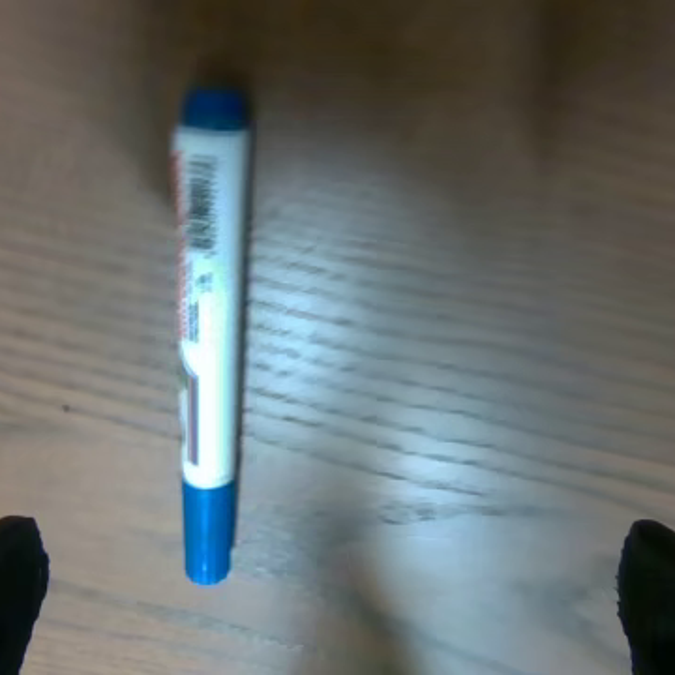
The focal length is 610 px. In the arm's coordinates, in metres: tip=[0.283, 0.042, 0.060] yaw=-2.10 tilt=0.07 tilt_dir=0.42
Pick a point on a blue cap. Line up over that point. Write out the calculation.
Blue cap: at (210, 505)
Where the gripper would land: (334, 355)
Offset right in the picture ≈ -0.032 m
Offset up in the picture ≈ -0.040 m
Picture right, in the arm's axes = (cos(yaw), sin(yaw)) = (cos(-2.10), sin(-2.10)) = (-0.505, -0.863)
Picture up, in the arm's axes = (-sin(yaw), cos(yaw)) = (0.863, -0.505)
Move = offset right × picture right + offset up × picture up = -0.032 × (-0.505, -0.863) + (-0.040) × (0.863, -0.505) = (-0.018, 0.048) m
Goal = tip + move = (0.283, 0.042) + (-0.018, 0.048) = (0.265, 0.090) m
Distance to move = √((-0.018)² + 0.048²) = 0.051 m
Lined up to begin with (within 0.02 m)? 0.051 ≥ 0.02, so no
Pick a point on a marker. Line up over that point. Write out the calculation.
Marker: at (214, 124)
Where the gripper would land: (334, 355)
Offset right in the picture ≈ -0.025 m
Offset up in the picture ≈ 0.059 m
Picture right, in the arm's axes = (cos(yaw), sin(yaw)) = (cos(-2.10), sin(-2.10)) = (-0.505, -0.863)
Picture up, in the arm's axes = (-sin(yaw), cos(yaw)) = (0.863, -0.505)
Move = offset right × picture right + offset up × picture up = -0.025 × (-0.505, -0.863) + 0.059 × (0.863, -0.505) = (0.064, -0.008) m
Goal = tip + move = (0.283, 0.042) + (0.064, -0.008) = (0.347, 0.034) m
Distance to move = √(0.064² + (-0.008)²) = 0.064 m
Lined up to begin with (within 0.02 m)? 0.064 ≥ 0.02, so no
